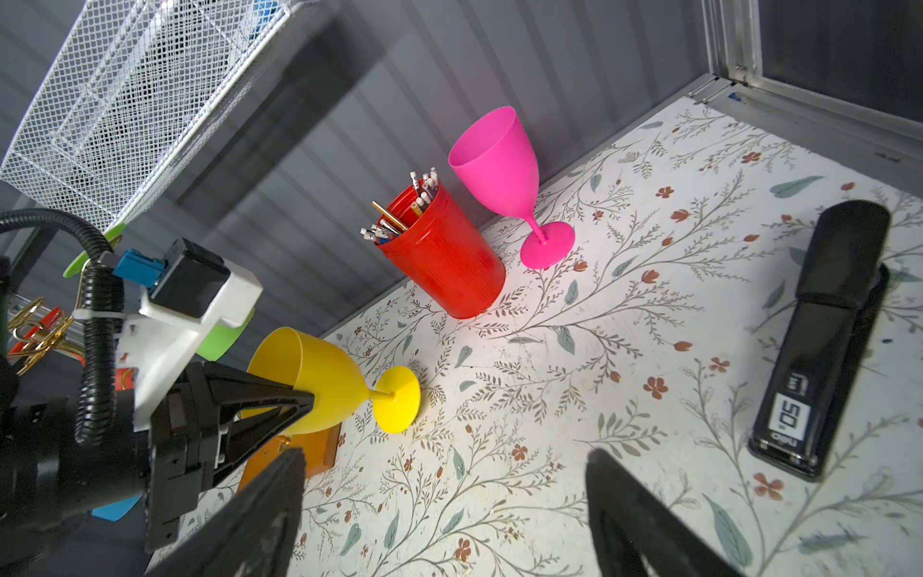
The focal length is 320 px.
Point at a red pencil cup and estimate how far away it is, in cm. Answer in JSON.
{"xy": [440, 253], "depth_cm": 37.3}
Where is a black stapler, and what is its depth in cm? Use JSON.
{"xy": [803, 425], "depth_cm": 17.7}
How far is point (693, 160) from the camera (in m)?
0.362
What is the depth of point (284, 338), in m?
0.311
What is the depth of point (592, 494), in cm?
8.9
